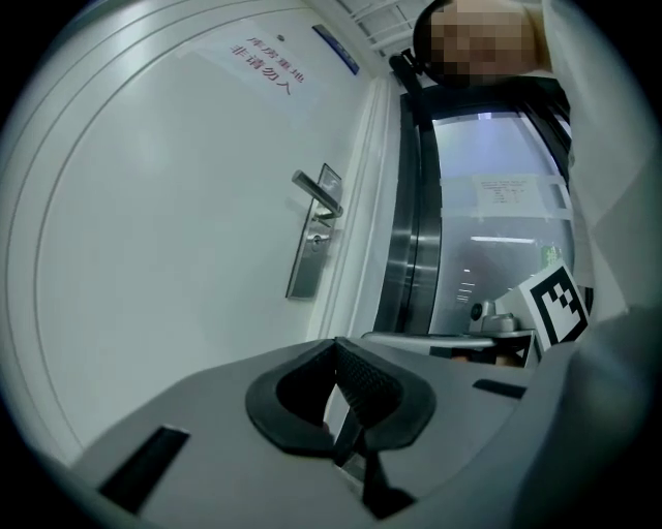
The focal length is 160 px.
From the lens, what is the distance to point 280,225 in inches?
11.25

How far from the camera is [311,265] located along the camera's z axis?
0.342m

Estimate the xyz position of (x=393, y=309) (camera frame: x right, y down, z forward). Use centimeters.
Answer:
(23.9, 18.1, 57.5)

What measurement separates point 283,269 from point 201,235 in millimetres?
156

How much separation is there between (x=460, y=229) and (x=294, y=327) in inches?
28.88

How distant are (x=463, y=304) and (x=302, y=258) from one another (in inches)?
24.27

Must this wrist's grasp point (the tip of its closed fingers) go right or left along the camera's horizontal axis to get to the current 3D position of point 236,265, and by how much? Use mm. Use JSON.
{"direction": "left", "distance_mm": 164}

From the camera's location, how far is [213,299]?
8.05 inches

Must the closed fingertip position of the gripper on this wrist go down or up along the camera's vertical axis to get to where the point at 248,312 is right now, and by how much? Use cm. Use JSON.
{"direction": "down", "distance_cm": 3.4}

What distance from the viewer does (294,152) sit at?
0.945 feet

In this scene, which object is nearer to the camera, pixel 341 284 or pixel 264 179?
pixel 264 179

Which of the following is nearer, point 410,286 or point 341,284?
point 341,284

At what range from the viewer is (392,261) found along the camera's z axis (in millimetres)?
605

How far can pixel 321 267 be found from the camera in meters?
0.362

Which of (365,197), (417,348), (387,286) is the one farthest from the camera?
(387,286)

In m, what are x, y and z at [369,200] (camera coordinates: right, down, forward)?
(0.111, -0.186, 0.440)

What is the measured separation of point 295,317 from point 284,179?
290 mm

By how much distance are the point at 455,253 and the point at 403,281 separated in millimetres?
253

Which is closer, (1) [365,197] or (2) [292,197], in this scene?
(2) [292,197]

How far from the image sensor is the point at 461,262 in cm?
52.8

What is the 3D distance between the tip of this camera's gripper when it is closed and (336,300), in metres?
0.269

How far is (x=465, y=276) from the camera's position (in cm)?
50.7

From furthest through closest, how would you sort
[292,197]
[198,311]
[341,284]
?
[341,284], [292,197], [198,311]

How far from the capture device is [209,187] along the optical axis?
0.185 metres

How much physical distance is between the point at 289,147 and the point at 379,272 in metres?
0.468

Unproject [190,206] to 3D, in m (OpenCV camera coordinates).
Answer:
(-0.202, -0.082, 0.170)

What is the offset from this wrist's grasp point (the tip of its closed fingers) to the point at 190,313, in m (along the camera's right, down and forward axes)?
(-0.218, 0.021, 0.069)
